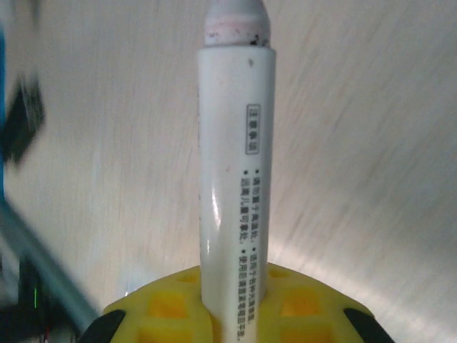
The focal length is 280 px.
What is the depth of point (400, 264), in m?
0.116
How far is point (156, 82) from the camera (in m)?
0.210
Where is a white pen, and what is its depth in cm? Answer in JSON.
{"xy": [237, 61], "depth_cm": 5.3}
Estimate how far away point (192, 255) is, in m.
0.196
